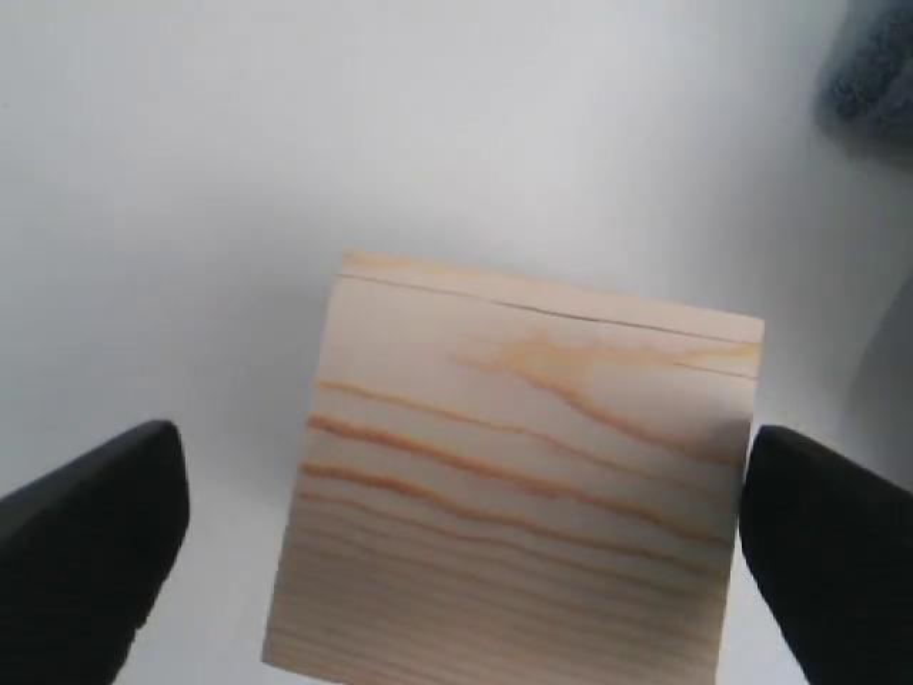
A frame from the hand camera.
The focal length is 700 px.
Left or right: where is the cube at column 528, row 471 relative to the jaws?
Right.
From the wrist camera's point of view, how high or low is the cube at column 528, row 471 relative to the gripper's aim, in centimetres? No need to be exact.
Up: 1 cm.
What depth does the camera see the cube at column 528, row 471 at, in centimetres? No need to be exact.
11 cm.
